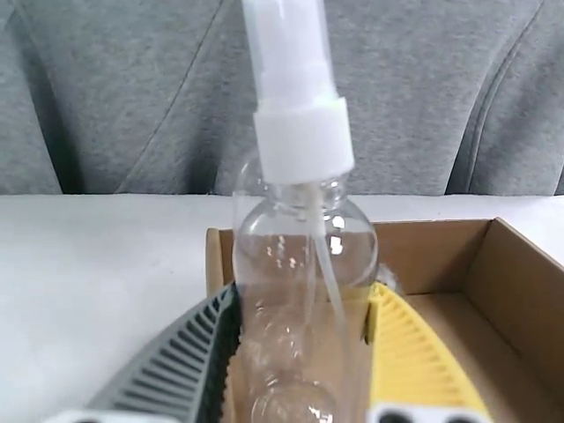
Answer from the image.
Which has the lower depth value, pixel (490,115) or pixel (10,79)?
pixel (10,79)
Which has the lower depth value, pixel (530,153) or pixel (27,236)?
pixel (27,236)
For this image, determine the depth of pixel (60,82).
roughly 34.4 centimetres
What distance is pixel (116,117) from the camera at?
roughly 35.8 centimetres
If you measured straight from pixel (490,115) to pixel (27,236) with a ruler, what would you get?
roughly 43.1 centimetres
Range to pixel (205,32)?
roughly 31.6 centimetres
